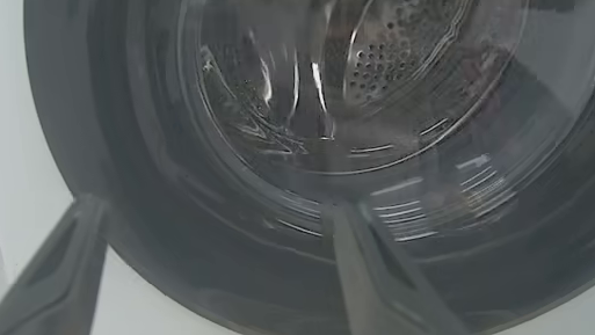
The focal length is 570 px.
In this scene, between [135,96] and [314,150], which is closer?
[135,96]

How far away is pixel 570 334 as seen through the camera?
570mm

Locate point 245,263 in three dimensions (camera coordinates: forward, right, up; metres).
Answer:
(0.436, -0.041, -0.074)

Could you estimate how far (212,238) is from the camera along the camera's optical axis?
425 millimetres

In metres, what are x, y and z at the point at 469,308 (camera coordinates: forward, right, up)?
(0.469, 0.132, -0.112)

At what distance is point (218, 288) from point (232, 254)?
2.9 centimetres

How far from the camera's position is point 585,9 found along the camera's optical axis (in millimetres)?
400

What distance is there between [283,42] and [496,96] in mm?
169

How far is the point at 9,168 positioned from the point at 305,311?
0.822 feet

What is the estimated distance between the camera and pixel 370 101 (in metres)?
0.46

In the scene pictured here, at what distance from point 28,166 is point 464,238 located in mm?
336

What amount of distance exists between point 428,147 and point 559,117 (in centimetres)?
9.6

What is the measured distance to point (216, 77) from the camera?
414mm

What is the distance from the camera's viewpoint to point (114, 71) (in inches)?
14.21

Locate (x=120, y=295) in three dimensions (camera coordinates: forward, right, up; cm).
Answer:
(47.4, -15.1, -10.9)

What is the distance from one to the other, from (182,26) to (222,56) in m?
0.04

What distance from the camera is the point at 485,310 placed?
472mm

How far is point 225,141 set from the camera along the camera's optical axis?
43.8 centimetres

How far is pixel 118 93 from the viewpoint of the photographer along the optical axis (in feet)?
1.21

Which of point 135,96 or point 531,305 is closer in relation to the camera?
point 135,96
